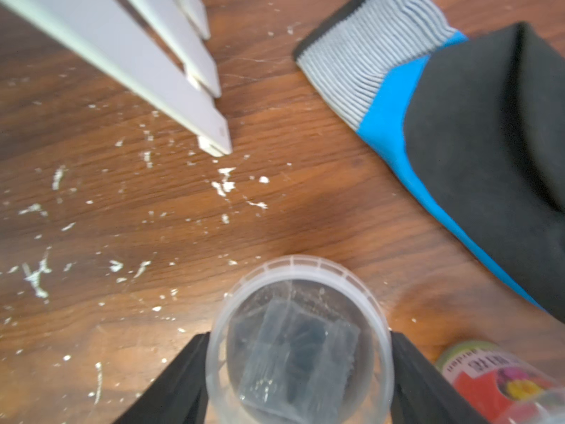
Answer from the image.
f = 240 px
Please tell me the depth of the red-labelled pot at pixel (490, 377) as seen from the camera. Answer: 0.111 m
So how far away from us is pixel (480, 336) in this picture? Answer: 0.140 m
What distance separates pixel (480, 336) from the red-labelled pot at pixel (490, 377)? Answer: 0.036 m
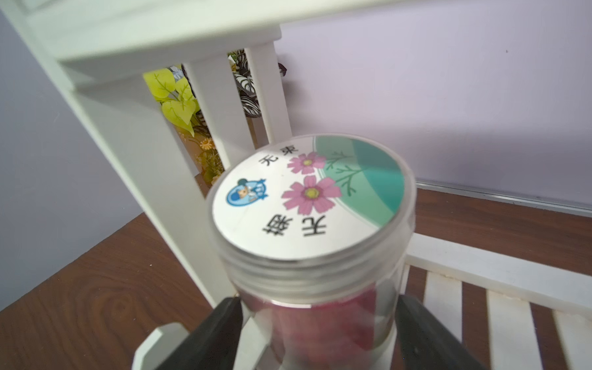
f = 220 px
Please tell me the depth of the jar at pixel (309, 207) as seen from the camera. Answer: 0.082 m
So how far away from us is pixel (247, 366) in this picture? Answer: 0.123 m
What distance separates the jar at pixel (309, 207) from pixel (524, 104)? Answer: 0.411 m
